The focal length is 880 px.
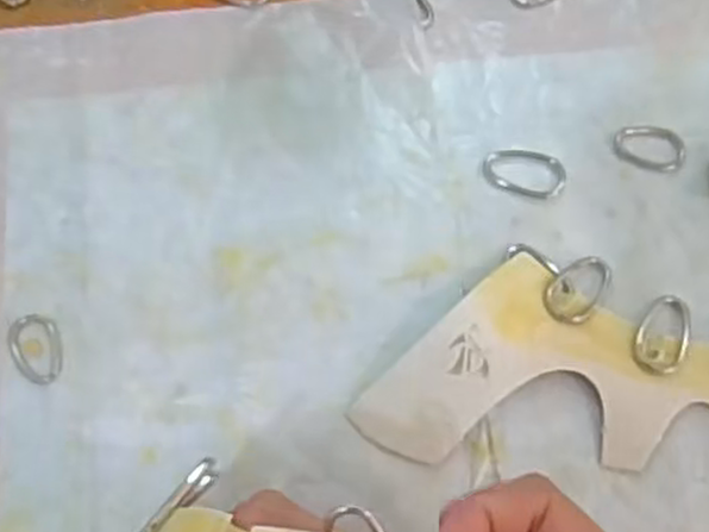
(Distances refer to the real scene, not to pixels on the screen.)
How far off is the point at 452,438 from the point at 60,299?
168 millimetres

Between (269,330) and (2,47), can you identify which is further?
(2,47)

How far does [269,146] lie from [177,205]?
46 millimetres

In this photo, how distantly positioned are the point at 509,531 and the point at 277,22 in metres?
0.255

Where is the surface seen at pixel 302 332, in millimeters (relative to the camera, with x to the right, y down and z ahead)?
(-21, 27, 350)

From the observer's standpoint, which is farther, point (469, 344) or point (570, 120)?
point (570, 120)

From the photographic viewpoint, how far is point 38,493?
1.079ft

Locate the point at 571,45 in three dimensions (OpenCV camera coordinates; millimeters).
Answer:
(94, -96, 397)

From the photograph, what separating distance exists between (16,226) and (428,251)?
17.3cm

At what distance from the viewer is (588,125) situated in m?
0.383

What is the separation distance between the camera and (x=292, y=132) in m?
0.378

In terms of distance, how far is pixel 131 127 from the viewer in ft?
1.250

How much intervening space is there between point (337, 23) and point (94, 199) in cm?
13.2

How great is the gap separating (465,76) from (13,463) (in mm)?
247

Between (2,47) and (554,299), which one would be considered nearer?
(554,299)

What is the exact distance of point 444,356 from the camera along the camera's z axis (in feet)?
1.104

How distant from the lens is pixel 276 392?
0.340 m

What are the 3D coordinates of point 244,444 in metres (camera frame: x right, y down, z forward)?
(-0.042, 0.068, 0.331)

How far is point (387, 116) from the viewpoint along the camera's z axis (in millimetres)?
382

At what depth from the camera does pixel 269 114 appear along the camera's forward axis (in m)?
0.382

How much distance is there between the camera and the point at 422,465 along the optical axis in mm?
330
